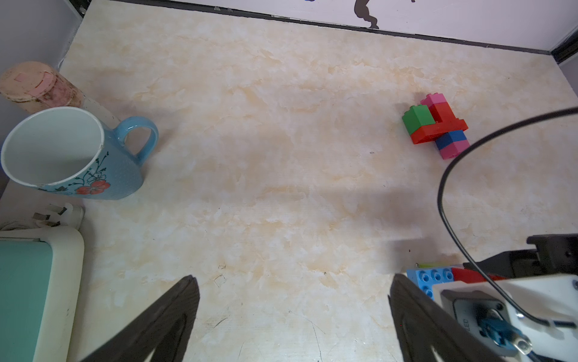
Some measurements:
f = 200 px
With the gripper as reference, the blue floral ceramic mug at pixel (65,155) sits to the left.
Aligning the TCP with the blue lego brick at pixel (454,136) requires a shift to the right.
The approach-axis offset between the TCP and the blue floral ceramic mug at pixel (65,155) is 6.1 inches.
The approach-axis offset between the TCP and the blue lego brick at pixel (454,136) is 11.2 inches.
